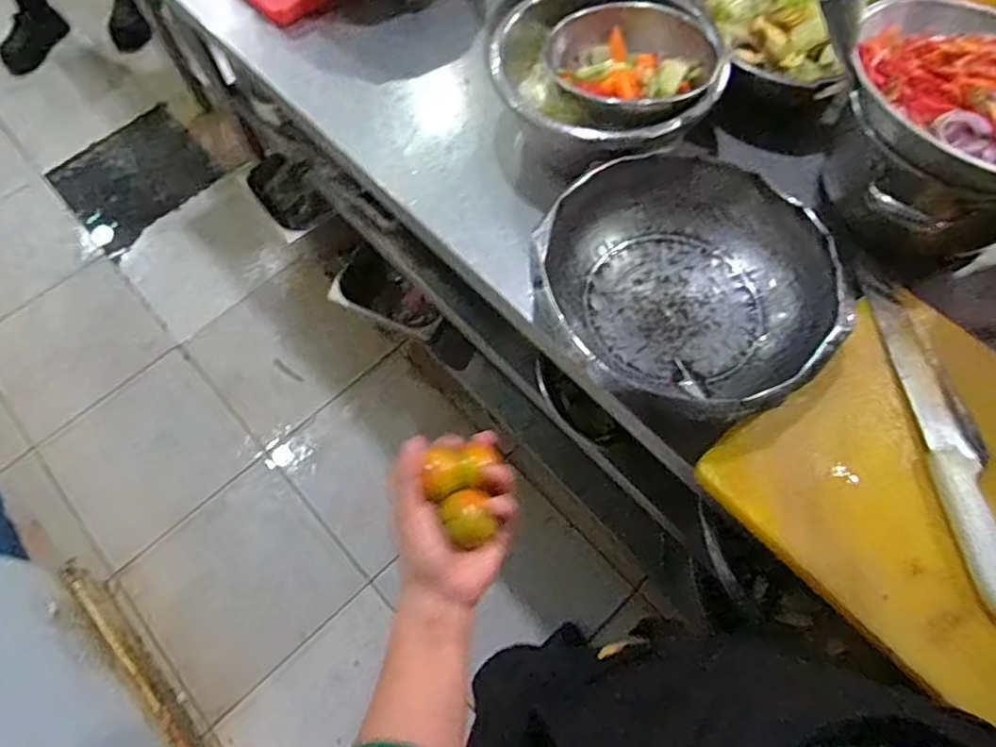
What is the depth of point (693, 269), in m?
0.580
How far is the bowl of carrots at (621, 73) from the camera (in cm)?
70.4
